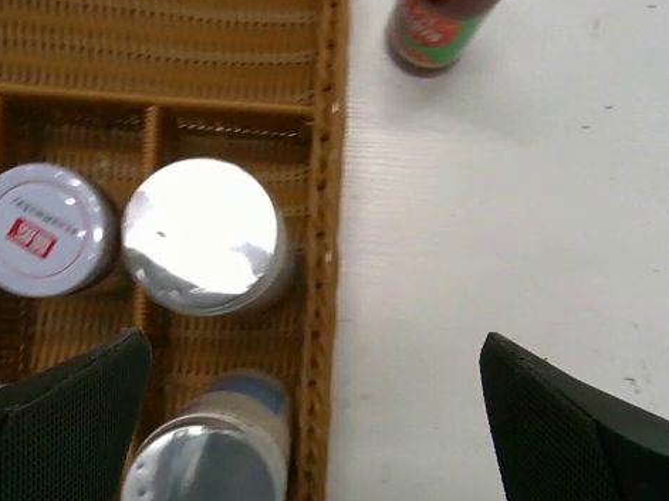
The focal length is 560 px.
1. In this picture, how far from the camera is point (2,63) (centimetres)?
35.3 centimetres
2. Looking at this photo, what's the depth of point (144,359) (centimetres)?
14.9 centimetres
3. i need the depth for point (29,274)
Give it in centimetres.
25.2 centimetres
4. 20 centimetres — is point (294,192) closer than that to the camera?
no
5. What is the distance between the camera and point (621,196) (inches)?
14.9 inches
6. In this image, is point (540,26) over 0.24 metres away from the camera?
yes
